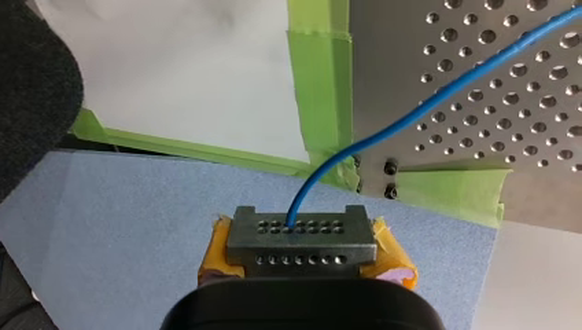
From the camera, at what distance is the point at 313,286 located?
0.083m

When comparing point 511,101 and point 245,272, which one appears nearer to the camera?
point 245,272

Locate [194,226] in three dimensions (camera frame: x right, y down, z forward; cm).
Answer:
(-11.8, 5.9, 49.6)

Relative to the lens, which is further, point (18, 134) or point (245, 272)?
point (18, 134)

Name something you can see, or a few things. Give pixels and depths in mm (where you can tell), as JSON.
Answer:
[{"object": "blue cable", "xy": [441, 96]}, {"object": "desk", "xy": [482, 131], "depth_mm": 286}]

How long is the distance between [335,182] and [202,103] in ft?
0.455

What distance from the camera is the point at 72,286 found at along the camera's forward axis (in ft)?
2.075

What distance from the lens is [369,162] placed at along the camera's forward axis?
342mm

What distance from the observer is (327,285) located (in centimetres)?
8.3

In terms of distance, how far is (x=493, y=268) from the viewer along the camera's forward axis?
424 mm

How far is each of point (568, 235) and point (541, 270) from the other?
0.062m

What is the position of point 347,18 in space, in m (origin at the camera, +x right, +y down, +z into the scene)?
(0.034, -0.097, 0.255)

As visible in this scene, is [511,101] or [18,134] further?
[18,134]

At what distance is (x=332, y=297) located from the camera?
0.080 metres

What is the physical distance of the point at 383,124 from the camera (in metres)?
0.307

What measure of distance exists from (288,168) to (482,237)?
7.89 inches

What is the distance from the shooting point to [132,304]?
2.061ft

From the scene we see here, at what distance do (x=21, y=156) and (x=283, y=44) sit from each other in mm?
270
